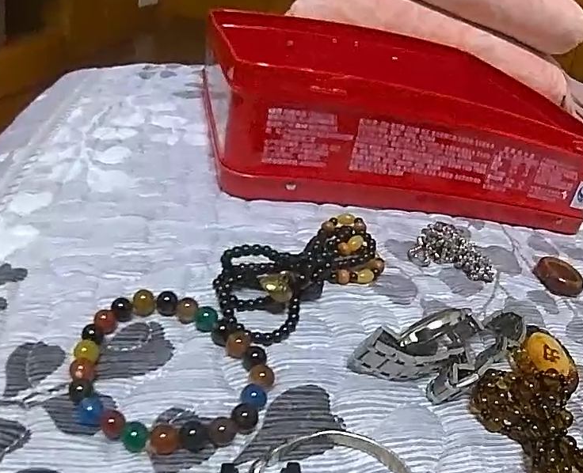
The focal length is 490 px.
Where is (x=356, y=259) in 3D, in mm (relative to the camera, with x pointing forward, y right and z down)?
(195, 26, 9)

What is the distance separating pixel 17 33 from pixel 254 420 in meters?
2.295

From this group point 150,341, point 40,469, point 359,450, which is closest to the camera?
point 40,469

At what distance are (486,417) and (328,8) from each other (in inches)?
38.69

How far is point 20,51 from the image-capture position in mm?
1630

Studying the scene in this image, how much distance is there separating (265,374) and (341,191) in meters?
0.126

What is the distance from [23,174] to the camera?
233 mm

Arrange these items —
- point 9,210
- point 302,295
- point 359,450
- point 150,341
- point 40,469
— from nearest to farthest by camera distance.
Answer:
1. point 40,469
2. point 359,450
3. point 150,341
4. point 302,295
5. point 9,210

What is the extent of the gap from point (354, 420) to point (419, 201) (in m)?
0.151

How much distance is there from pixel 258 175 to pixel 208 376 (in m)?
0.117

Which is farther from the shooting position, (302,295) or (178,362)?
(302,295)

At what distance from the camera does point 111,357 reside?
0.143 m

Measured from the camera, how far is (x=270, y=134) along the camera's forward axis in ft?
0.731

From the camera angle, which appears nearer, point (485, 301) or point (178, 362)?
point (178, 362)

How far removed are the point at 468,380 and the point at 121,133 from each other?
0.806 feet

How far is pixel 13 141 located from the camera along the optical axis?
269 millimetres

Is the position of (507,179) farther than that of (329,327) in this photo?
Yes

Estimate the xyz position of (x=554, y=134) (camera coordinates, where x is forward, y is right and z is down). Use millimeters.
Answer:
(247, 148, -66)

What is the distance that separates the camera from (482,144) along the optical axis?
24.5 centimetres

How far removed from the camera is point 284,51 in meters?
0.416

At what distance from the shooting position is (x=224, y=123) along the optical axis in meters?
0.237

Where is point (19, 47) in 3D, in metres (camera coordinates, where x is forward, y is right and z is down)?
(1.638, -1.042, -0.829)

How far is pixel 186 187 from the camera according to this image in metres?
0.242
